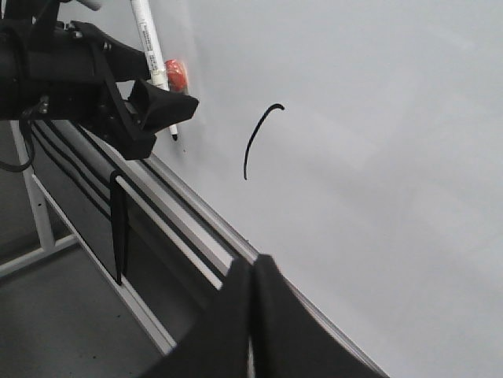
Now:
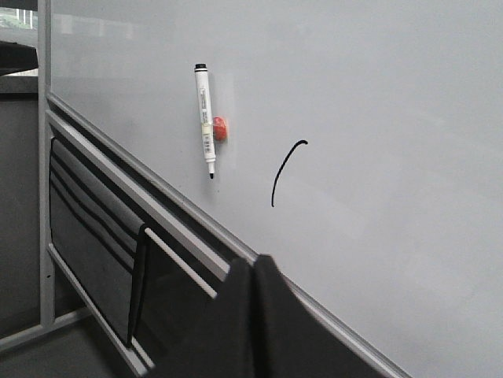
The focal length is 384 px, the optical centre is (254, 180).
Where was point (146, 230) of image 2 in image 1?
[117, 178]
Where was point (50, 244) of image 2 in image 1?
[33, 175]
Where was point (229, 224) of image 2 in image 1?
[200, 190]
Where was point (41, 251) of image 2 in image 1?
[26, 182]
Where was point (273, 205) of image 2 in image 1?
[245, 178]
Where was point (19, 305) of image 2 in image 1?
[15, 231]
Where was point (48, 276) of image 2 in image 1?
[39, 205]
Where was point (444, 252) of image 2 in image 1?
[452, 272]
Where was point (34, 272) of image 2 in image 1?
[24, 201]
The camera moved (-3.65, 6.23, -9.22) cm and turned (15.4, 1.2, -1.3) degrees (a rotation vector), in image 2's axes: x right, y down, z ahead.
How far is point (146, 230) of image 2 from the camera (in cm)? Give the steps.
Same point in image 1: (117, 178)
Lens distortion: small
Corrected for the turn = (117, 178) rotated by (-15.4, -1.2, 1.3) degrees = (102, 281)
Disparity in y = 281 - 230 = 51 px
Pixels from centre = 281 - 180 = 101 px
Depth = (focal length * move down - pixels from centre * move ahead) / disparity = (384 * 6.23 - 101 * (-9.22)) / 51 = (2392.32 - (-931.22)) / 51 = 3323.54 / 51 = 65.2 cm
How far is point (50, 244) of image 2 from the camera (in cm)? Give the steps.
Same point in image 1: (33, 175)
Lens distortion: small
Corrected for the turn = (33, 175) rotated by (-15.4, -1.2, 1.3) degrees = (14, 276)
Disparity in x = 14 - 50 = -36 px
Pixels from centre = 14 - 254 = -240 px
Depth = (focal length * move right - pixels from centre * move ahead) / disparity = (384 * (-3.65) - (-240) * (-9.22)) / (-36) = (-1401.6 - 2212.8) / (-36) = -3614.4 / (-36) = 100.4 cm
